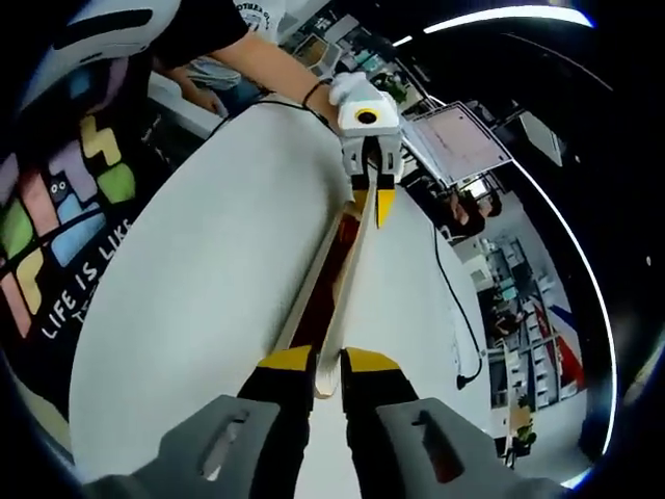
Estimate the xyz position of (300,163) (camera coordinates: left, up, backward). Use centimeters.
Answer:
(4.1, 12.1, -29.0)

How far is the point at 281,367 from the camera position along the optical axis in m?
0.08

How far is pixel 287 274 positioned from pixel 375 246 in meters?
0.18

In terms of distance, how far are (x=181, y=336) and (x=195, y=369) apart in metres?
0.02

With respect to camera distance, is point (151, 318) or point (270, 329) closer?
point (151, 318)

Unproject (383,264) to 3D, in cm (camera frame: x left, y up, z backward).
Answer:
(-8.3, -2.3, -32.9)

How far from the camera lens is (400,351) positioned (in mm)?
263

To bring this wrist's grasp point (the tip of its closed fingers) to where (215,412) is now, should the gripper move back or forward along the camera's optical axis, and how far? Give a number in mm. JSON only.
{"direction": "back", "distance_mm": 81}

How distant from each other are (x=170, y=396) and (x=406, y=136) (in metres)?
0.56

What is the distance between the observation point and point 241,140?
226 mm

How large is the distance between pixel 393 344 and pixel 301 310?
0.16 metres

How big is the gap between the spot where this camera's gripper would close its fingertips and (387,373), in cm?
5.4

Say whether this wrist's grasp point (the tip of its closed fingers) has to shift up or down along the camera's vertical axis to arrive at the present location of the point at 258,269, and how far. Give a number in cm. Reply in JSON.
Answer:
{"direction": "up", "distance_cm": 3.8}

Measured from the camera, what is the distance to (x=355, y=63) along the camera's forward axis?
2.86 m

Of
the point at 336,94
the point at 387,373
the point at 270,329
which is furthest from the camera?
the point at 336,94

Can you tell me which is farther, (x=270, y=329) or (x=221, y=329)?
(x=270, y=329)

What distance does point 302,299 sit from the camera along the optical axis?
18.2cm

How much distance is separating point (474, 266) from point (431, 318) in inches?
127.75

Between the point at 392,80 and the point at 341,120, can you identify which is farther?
the point at 392,80

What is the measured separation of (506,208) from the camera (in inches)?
158.29

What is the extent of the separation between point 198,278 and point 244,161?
5.61 inches

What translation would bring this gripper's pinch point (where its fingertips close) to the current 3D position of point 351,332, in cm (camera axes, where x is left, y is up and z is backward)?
(-1.2, -3.2, -9.1)

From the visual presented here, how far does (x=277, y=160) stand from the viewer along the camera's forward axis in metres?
0.26

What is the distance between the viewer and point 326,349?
0.11 meters

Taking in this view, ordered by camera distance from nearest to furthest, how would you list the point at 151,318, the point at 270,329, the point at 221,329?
the point at 151,318 → the point at 221,329 → the point at 270,329

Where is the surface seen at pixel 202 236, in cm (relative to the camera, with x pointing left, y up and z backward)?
(10.0, 1.0, -15.0)

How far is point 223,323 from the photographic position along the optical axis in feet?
0.45
